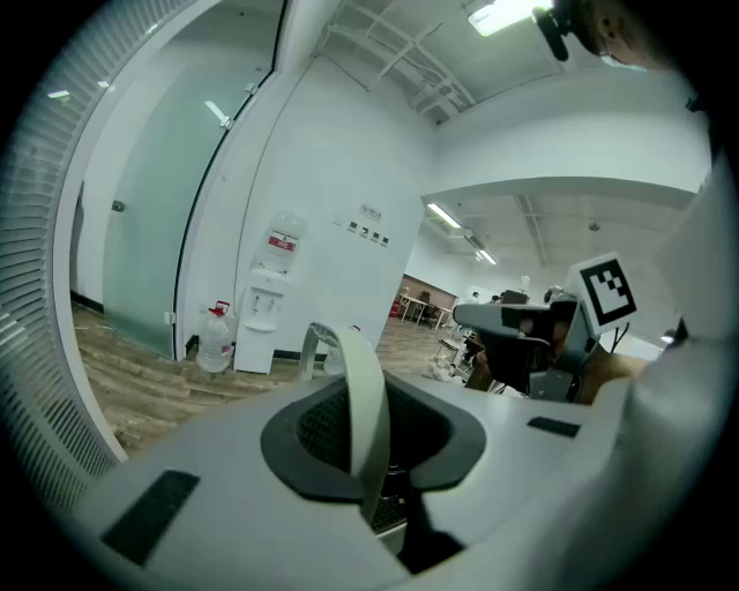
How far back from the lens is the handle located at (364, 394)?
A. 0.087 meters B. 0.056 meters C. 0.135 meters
A. 0.087 meters

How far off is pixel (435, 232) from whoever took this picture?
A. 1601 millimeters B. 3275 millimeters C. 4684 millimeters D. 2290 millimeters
C. 4684 millimeters

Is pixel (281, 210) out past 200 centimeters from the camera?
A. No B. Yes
A. No

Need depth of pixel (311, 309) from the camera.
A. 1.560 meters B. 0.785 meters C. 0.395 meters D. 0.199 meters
A. 1.560 meters

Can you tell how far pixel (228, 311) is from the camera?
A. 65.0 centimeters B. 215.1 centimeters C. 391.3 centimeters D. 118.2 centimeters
D. 118.2 centimeters

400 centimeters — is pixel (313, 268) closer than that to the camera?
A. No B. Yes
B. Yes

